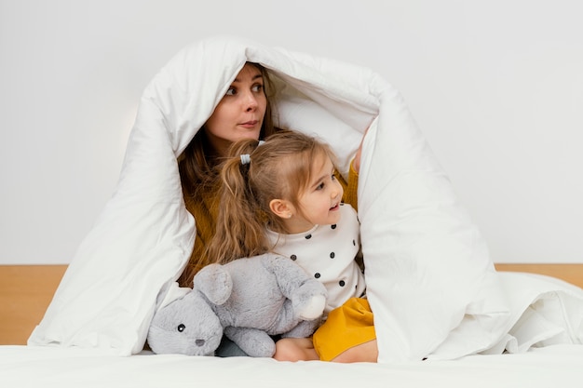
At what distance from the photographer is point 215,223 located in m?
1.44

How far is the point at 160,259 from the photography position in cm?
122

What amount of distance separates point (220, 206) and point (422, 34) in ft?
3.22

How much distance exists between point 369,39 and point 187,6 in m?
0.54

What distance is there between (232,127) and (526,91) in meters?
0.95

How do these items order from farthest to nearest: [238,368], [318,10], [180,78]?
[318,10] > [180,78] > [238,368]

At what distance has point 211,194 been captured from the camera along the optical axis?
1.47 metres

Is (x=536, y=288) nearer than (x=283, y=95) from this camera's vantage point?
Yes

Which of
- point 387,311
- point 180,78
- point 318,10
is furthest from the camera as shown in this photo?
point 318,10

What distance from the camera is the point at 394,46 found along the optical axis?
1970 millimetres

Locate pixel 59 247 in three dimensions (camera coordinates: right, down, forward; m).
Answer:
(-0.70, 0.16, 2.06)

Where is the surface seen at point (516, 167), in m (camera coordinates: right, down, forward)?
(0.64, -0.07, 1.95)

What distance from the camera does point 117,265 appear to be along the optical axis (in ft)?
3.87

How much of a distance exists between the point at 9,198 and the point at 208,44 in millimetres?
1005

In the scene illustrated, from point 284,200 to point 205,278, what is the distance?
22cm

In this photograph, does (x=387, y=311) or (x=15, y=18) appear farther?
(x=15, y=18)

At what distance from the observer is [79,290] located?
1167 millimetres

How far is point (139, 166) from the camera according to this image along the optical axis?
1.32 meters

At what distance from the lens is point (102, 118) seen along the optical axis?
80.3 inches

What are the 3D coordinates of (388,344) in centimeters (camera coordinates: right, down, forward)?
(16, 24, 110)

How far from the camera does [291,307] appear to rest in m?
1.19

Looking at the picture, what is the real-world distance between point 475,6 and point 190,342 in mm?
1343

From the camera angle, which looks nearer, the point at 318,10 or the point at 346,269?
the point at 346,269
